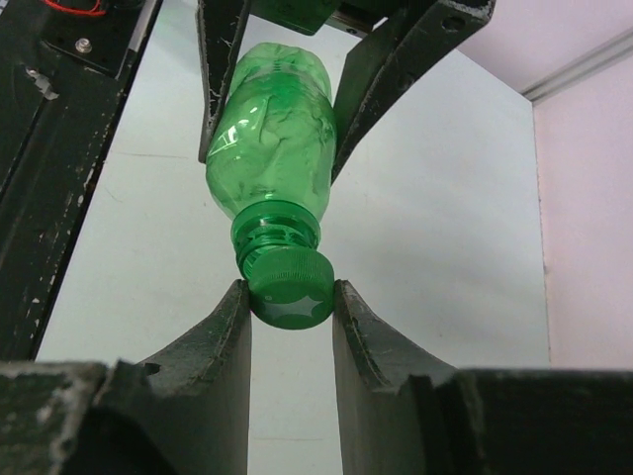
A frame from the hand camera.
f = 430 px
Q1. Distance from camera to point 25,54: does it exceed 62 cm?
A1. No

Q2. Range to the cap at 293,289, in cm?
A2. Somewhere near 12.8 cm.

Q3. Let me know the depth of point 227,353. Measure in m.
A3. About 0.085 m.

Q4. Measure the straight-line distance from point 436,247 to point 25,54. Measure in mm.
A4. Somewhere around 534 mm.

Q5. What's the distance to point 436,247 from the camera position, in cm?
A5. Approximately 61.9 cm.

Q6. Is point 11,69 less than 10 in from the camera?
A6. No

